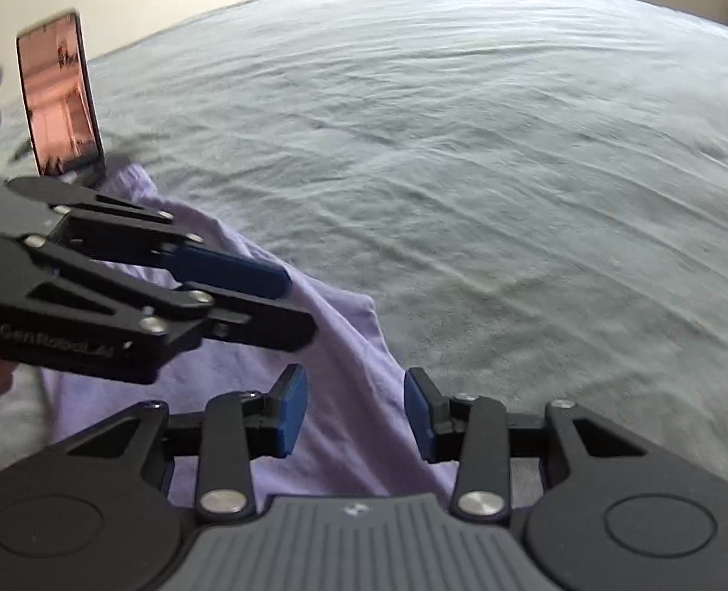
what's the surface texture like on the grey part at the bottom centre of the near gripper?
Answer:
ridged, with parallel grooves
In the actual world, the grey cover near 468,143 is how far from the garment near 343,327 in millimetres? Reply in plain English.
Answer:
I'd say 226 millimeters.
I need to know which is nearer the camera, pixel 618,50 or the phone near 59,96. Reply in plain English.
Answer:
The phone near 59,96 is in front.
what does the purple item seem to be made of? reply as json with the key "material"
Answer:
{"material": "fabric"}
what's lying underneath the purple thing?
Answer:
a grey bed cover or blanket
